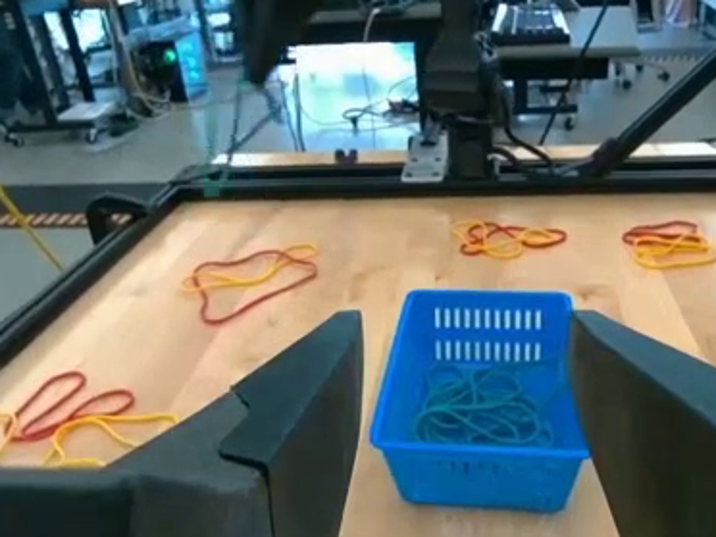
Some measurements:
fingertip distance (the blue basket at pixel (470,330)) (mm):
337
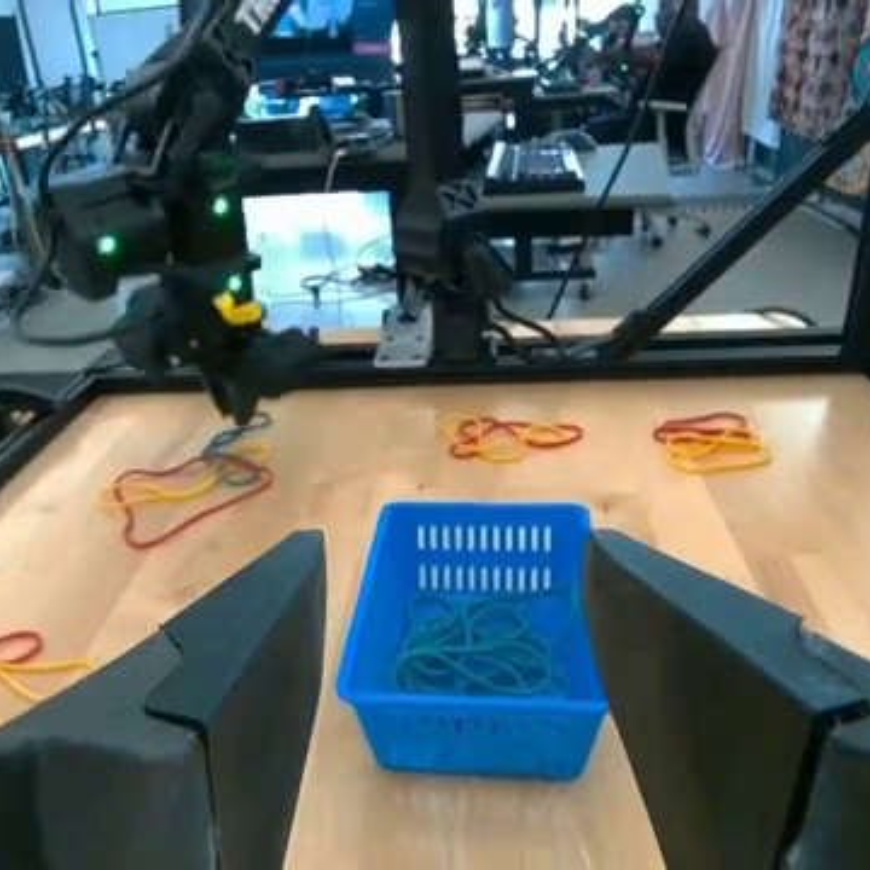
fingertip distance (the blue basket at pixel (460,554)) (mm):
337
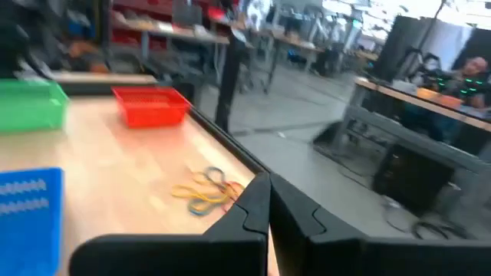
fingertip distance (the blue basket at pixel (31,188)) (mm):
312
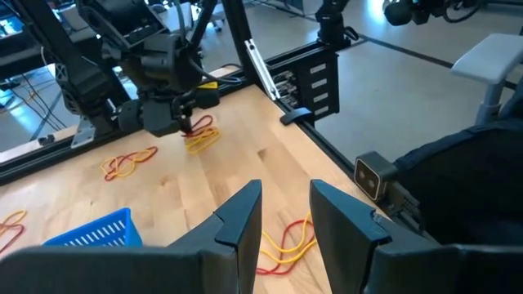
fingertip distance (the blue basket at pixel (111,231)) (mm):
326
